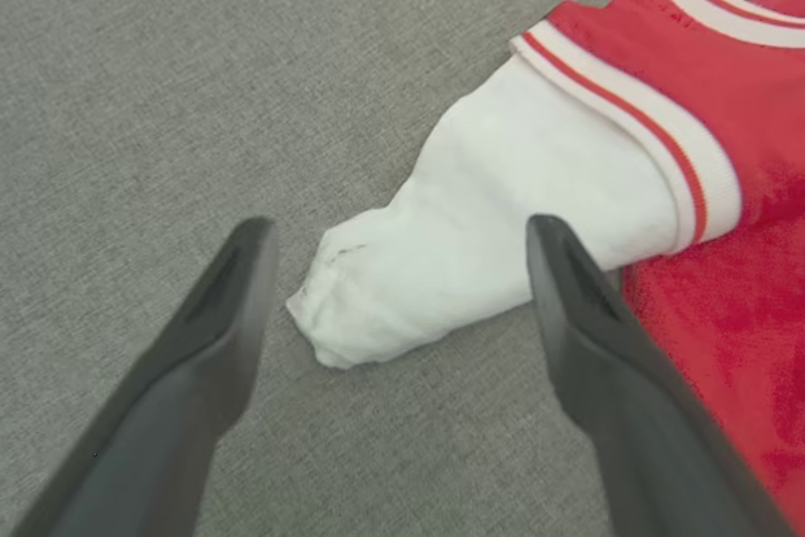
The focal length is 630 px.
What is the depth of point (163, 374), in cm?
7.3
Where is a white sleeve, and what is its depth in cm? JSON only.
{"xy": [416, 269], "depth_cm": 17.7}
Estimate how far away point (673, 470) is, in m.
0.06
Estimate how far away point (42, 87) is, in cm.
22.0
